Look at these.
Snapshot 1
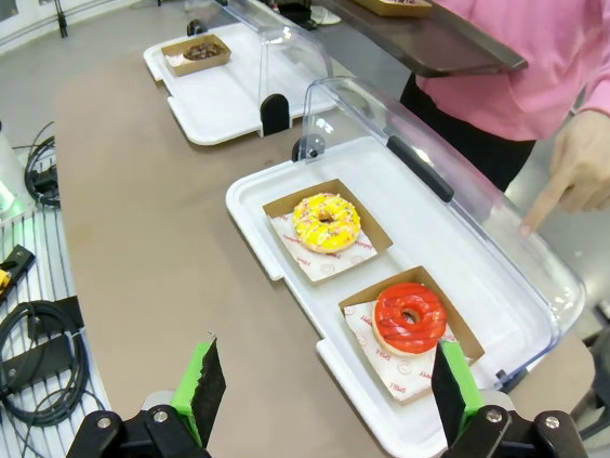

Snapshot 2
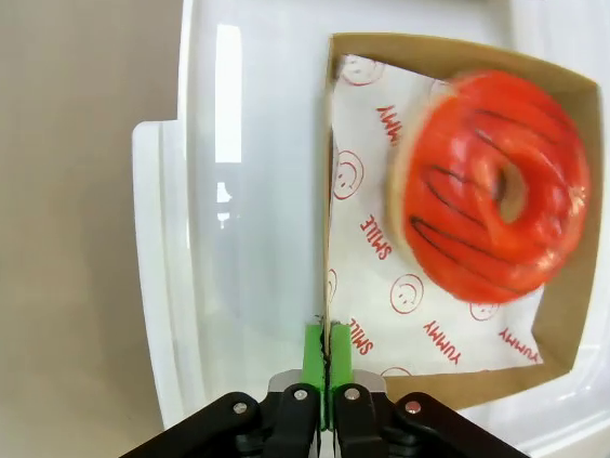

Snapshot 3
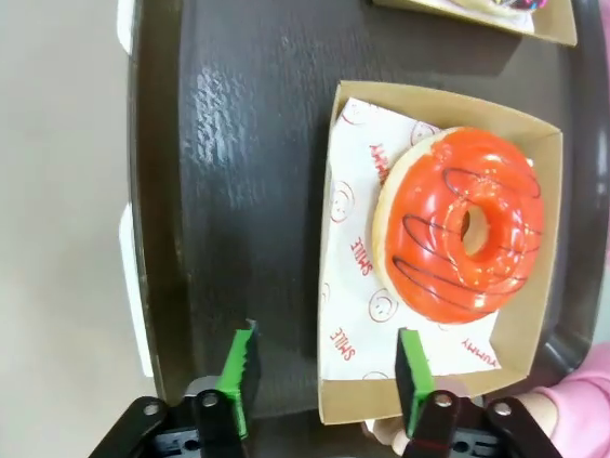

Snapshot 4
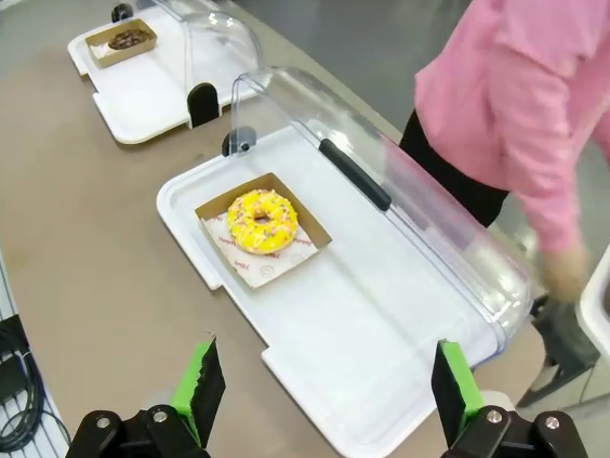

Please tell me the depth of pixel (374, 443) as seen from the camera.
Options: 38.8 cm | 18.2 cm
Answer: 38.8 cm
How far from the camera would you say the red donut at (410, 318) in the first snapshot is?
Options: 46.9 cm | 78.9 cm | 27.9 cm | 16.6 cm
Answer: 46.9 cm
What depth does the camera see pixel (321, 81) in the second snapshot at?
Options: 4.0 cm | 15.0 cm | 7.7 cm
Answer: 15.0 cm
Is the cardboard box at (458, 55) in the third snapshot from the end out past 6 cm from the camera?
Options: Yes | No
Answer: Yes
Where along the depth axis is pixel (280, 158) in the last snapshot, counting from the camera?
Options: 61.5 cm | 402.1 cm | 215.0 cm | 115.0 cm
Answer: 61.5 cm
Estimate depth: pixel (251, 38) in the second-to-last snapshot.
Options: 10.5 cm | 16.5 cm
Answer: 16.5 cm
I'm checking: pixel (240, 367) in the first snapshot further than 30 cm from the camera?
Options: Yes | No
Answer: Yes
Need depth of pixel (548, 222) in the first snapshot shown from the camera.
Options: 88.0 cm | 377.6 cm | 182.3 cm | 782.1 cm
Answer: 182.3 cm
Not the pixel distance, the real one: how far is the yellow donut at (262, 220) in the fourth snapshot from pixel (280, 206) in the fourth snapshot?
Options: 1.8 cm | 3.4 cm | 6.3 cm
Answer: 3.4 cm
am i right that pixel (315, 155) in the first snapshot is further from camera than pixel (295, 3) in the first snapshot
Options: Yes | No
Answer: No
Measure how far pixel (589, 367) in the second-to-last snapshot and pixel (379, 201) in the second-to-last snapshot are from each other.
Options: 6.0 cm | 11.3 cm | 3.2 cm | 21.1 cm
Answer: 21.1 cm
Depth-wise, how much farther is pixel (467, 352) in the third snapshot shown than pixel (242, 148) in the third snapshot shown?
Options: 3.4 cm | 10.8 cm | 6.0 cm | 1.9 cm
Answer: 3.4 cm
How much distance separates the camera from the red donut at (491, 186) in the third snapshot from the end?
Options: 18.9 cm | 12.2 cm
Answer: 12.2 cm
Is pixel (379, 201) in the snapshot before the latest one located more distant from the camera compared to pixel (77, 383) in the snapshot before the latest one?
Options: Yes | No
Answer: No
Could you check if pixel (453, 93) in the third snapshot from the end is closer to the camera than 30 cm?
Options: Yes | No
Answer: Yes
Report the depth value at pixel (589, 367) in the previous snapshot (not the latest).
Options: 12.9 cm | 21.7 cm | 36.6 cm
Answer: 21.7 cm
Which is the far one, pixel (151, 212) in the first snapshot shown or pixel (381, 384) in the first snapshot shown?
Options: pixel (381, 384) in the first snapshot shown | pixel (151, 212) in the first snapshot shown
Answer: pixel (151, 212) in the first snapshot shown
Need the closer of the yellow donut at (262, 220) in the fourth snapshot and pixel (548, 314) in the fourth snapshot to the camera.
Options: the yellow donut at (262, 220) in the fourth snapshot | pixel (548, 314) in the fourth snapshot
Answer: the yellow donut at (262, 220) in the fourth snapshot
